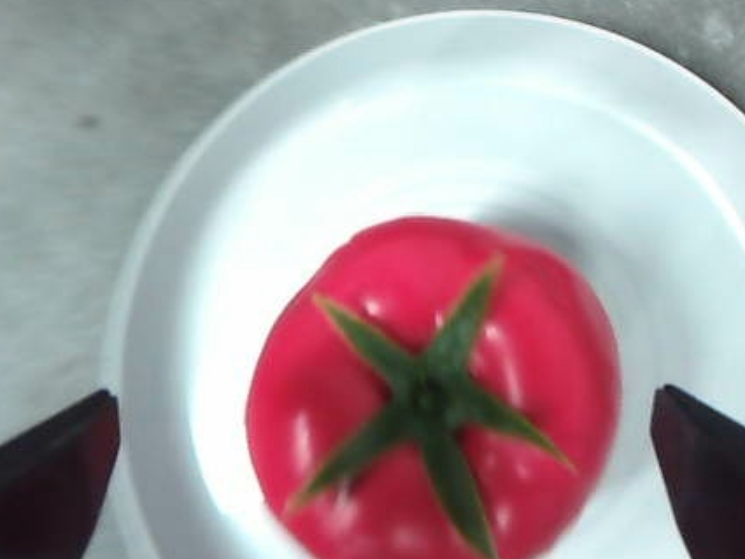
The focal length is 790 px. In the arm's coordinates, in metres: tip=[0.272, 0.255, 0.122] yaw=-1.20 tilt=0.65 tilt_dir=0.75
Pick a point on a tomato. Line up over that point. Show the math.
Tomato: at (437, 402)
Where the gripper would land: (425, 412)
Error right in the picture ≈ 0.003 m
Error up in the picture ≈ 0.002 m
Picture right, in the arm's axes = (cos(yaw), sin(yaw)) = (cos(-1.20), sin(-1.20)) = (0.362, -0.932)
Picture up, in the arm's axes = (-sin(yaw), cos(yaw)) = (0.932, 0.362)
Move = error right × picture right + error up × picture up = 0.003 × (0.362, -0.932) + 0.002 × (0.932, 0.362) = (0.003, -0.002) m
Goal = tip + move = (0.272, 0.255) + (0.003, -0.002) = (0.275, 0.253) m
Length of the move = √(0.003² + (-0.002)²) = 0.004 m
Lined up before moving (within 0.02 m)? 0.004 < 0.02, so yes
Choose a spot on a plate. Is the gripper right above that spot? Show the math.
Plate: at (230, 261)
Where the gripper would land: (425, 412)
Error right in the picture ≈ -0.070 m
Error up in the picture ≈ 0.041 m
Picture right, in the arm's axes = (cos(yaw), sin(yaw)) = (cos(-1.20), sin(-1.20)) = (0.362, -0.932)
Picture up, in the arm's axes = (-sin(yaw), cos(yaw)) = (0.932, 0.362)
Move = error right × picture right + error up × picture up = -0.070 × (0.362, -0.932) + 0.041 × (0.932, 0.362) = (0.013, 0.080) m
Goal = tip + move = (0.272, 0.255) + (0.013, 0.080) = (0.285, 0.335) m
Length of the move = √(0.013² + 0.080²) = 0.081 m
Lined up (within 0.02 m)? 0.081 ≥ 0.02, so no
